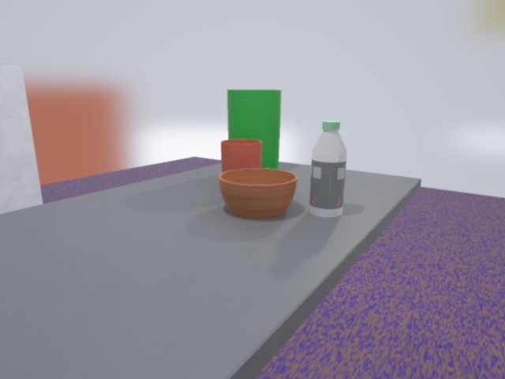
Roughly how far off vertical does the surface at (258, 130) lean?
About 0°.
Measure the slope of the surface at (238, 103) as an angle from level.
About 90°.
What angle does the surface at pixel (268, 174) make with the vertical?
About 5°.
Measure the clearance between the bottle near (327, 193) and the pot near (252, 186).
About 2.4 cm.
